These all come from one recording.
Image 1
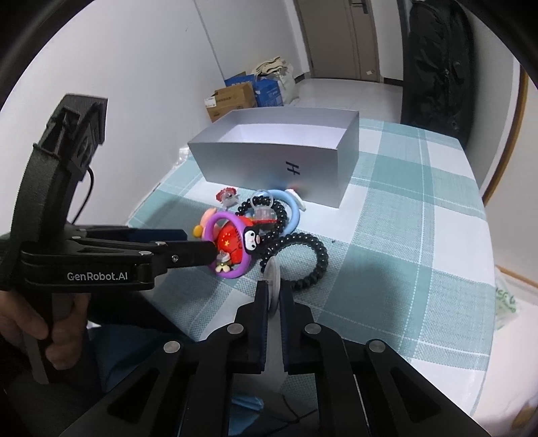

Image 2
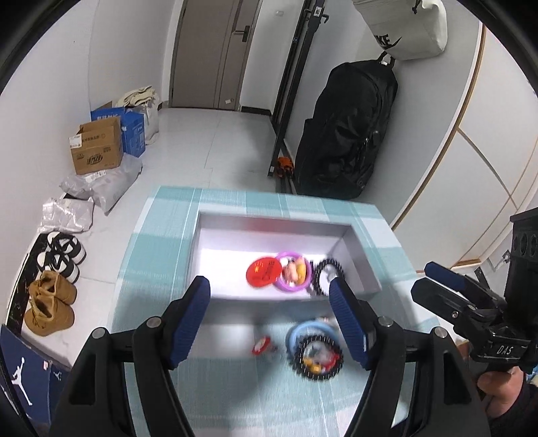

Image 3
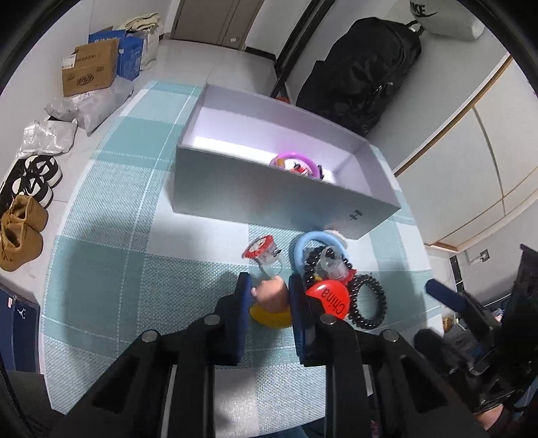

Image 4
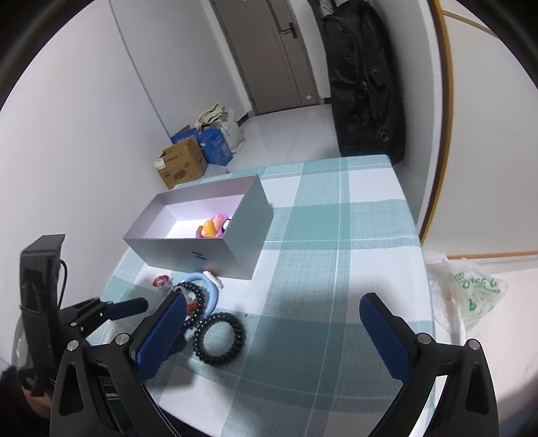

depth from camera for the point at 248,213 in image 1 Roughly 19.2 cm from the viewpoint.
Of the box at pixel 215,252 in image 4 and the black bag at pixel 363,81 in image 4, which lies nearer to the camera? The box.
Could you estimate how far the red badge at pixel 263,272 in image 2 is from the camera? 22.7 cm or so.
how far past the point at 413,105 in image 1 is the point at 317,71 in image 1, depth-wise 155.4 cm, approximately.
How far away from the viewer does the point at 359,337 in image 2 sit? It's about 6.8 cm away.
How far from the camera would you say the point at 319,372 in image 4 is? That's 12.5 cm.
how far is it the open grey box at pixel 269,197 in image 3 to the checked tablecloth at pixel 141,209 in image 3 9.4 cm
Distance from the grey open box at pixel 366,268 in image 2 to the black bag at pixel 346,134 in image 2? That's roughly 36.6 cm.
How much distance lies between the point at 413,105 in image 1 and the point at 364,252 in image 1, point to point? Just about 45.4 cm.
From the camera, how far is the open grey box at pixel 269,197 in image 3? About 13.6 cm.
